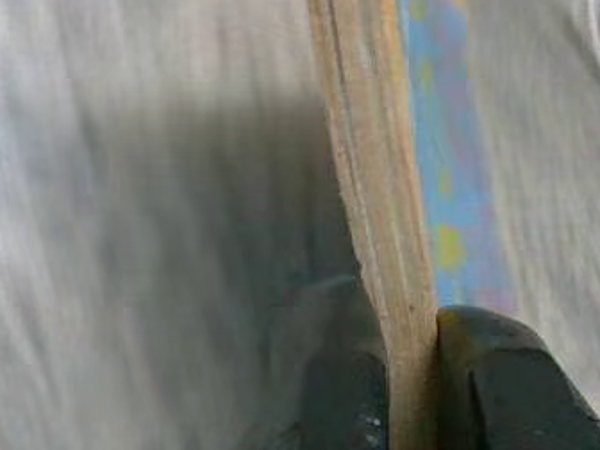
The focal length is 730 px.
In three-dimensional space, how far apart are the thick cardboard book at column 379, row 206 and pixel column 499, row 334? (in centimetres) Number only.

2.1

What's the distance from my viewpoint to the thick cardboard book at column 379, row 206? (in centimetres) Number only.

8.6

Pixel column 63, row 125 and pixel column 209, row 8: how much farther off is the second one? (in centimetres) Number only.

7.2

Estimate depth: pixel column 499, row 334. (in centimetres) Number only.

7.8

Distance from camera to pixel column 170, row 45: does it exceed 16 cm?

Yep.

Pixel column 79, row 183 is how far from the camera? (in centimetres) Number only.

17.2

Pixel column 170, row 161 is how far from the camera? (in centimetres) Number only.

19.5

